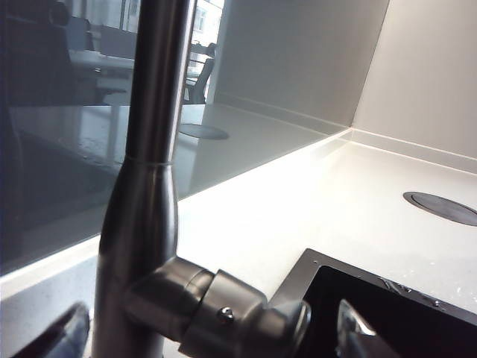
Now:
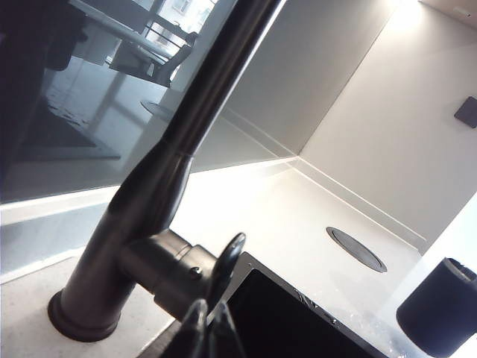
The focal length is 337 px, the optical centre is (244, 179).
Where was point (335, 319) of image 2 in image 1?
[437, 300]
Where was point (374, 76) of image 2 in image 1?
[409, 13]
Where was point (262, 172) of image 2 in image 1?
[313, 156]
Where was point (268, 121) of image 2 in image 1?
[300, 101]
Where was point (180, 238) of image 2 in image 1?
[191, 263]
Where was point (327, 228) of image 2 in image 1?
[404, 194]
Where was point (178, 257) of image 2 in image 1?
[190, 289]
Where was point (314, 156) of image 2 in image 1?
[368, 121]
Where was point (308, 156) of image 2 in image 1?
[362, 125]
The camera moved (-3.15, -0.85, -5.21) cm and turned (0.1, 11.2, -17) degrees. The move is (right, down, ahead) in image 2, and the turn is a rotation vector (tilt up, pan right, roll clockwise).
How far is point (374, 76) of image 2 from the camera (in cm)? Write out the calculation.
Same point in image 1: (409, 13)
Lens distortion: small
Corrected for the turn = (409, 13) rotated by (-0.1, -11.2, 17) degrees = (371, 69)
Parallax in y = 69 - 76 = -7 px, too small to triangulate
Depth ≈ 125.9 cm
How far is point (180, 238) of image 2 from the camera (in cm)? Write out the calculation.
Same point in image 1: (191, 263)
Lens distortion: small
Corrected for the turn = (191, 263) rotated by (-0.1, -11.2, 17) degrees = (97, 238)
Parallax in x = 97 - 180 = -83 px
Pixels from centre = 97 - 244 = -147 px
Depth = (focal length * move right - pixels from centre * move ahead) / parallax = (337 * (-3.15) - (-147) * (-5.21)) / (-83) = (-1061.55 - 765.87) / (-83) = -1827.42 / (-83) = 22.0 cm
